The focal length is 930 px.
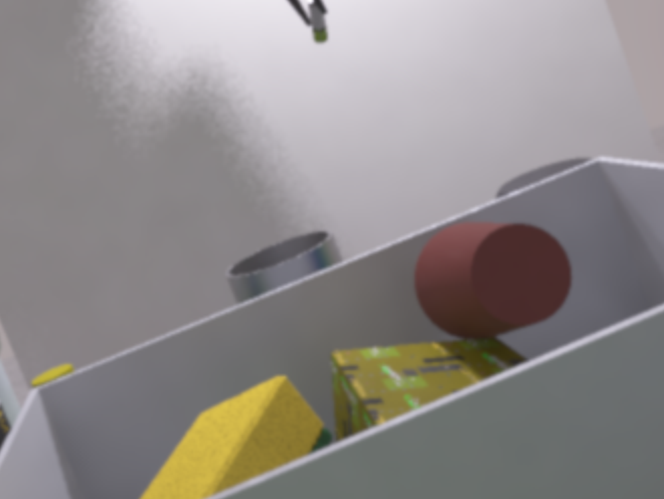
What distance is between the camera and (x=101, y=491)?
0.572m

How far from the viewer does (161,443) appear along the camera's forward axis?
1.881ft

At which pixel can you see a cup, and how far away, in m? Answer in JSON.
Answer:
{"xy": [491, 278], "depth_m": 0.445}

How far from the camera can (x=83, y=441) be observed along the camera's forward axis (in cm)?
56.5

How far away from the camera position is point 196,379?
1.873 feet

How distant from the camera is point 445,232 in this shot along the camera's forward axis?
53.3 cm

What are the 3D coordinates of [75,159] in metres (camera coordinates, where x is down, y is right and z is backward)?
(-0.106, -0.305, -1.089)

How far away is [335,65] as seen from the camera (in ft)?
3.440

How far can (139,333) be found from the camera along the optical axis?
1135 millimetres

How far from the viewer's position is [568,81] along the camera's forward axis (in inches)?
40.99

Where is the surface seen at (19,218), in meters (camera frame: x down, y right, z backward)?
(-0.037, -0.378, -1.109)

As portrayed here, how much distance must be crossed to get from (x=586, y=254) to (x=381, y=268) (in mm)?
132
